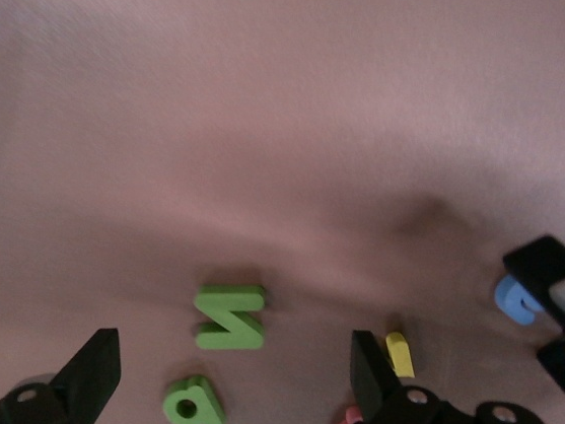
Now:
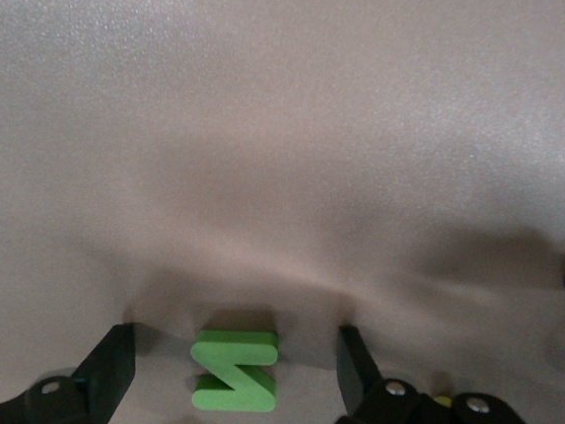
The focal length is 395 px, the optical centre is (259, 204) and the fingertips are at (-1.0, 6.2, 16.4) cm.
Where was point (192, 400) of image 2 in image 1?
[196, 341]
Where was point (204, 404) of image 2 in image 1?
[206, 344]
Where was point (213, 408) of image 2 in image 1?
[213, 347]
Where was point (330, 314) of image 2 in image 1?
[305, 270]
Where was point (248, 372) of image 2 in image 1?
[240, 317]
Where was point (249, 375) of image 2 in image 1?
[241, 319]
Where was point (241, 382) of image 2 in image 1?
[236, 325]
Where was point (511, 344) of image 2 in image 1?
[448, 288]
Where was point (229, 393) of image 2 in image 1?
[226, 334]
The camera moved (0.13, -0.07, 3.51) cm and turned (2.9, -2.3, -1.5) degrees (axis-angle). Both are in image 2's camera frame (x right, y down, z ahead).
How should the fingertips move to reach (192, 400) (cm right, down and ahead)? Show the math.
Match in image 1: (196, 341)
Lens distortion: small
Corrected for the turn = (196, 341) rotated by (-2.9, 2.3, 1.5) degrees = (207, 361)
Disparity in y = 361 - 400 = -39 px
Pixels from centre = 361 - 204 = 157 px
Depth = (focal length * move down - pixels from centre * move ahead) / disparity = (395 * (-0.07) - 157 * 3.51) / (-39) = (-27.65 - 551.07) / (-39) = -578.72 / (-39) = 14.8 cm
Right of the camera = (x - centre x) * depth / focal length = (192 - 259) * 14.8 / 395 = -2.5 cm
Down from the camera = (y - centre y) * depth / focal length = (400 - 204) * 14.8 / 395 = 7.3 cm
From the fingertips = (right, down, depth) - fingertips = (-2.5, 7.3, 14.8) - (-1.0, 6.2, 16.4) = (-1.5, 1.1, -1.6) cm
Would the fingertips close on that exact spot? maybe
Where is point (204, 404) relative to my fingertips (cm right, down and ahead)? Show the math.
Match in image 1: (206, 344)
Lens distortion: small
Corrected for the turn = (206, 344) rotated by (-2.9, 2.3, 1.5) degrees = (217, 365)
Disparity in y = 365 - 404 = -39 px
Pixels from centre = 365 - 204 = 161 px
Depth = (focal length * move down - pixels from centre * move ahead) / disparity = (395 * (-0.07) - 161 * 3.51) / (-39) = (-27.65 - 565.11) / (-39) = -592.76 / (-39) = 15.2 cm
Right of the camera = (x - centre x) * depth / focal length = (204 - 259) * 15.2 / 395 = -2.1 cm
Down from the camera = (y - centre y) * depth / focal length = (404 - 204) * 15.2 / 395 = 7.7 cm
From the fingertips = (right, down, depth) - fingertips = (-2.1, 7.7, 15.2) - (-1.0, 6.2, 16.4) = (-1.1, 1.5, -1.2) cm
Would the fingertips close on that exact spot? maybe
